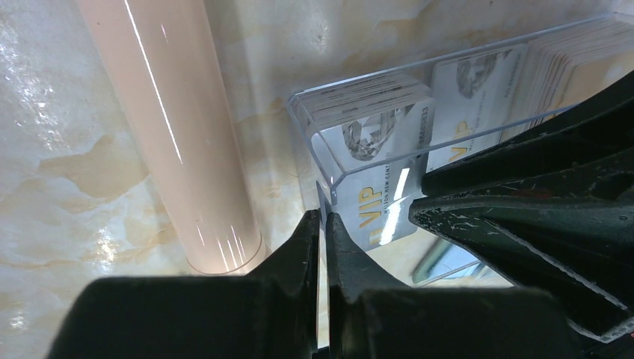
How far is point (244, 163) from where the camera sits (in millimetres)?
160

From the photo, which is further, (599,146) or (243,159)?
(243,159)

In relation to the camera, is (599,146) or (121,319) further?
(599,146)

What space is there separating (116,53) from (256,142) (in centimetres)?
7.2

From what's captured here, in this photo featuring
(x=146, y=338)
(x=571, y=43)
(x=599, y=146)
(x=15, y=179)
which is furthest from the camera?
(x=571, y=43)

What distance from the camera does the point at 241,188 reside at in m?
0.131

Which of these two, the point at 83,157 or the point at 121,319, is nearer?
the point at 121,319

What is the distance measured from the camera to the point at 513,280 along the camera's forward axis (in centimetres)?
12.8

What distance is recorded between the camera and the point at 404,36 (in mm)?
147

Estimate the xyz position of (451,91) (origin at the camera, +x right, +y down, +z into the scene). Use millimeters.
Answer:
(67, -46, 168)

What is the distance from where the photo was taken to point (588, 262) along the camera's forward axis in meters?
0.106

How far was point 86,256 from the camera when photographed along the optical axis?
6.34 inches

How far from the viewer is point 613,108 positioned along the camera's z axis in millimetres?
100

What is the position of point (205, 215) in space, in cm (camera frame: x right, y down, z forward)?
(-4.5, 1.4, 12.4)

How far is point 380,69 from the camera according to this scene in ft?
0.500

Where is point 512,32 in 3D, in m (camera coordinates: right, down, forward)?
(0.099, -0.076, 0.166)

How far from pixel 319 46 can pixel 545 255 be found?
4.65 inches

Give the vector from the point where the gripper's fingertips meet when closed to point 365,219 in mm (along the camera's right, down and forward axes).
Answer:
(21, 1, 12)

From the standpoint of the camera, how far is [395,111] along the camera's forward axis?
0.128 m

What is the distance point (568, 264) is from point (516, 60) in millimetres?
110

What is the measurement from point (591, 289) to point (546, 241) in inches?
0.79

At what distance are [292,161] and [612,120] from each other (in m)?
0.127

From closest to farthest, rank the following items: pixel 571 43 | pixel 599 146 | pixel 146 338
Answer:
pixel 146 338
pixel 599 146
pixel 571 43

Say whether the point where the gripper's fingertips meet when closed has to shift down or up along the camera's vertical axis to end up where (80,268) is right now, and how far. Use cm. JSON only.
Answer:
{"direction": "down", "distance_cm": 2.7}

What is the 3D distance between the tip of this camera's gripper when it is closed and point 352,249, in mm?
53

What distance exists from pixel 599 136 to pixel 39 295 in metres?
0.257

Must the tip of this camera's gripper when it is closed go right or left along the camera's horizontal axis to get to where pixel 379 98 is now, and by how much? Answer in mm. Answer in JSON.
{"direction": "right", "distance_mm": 24}
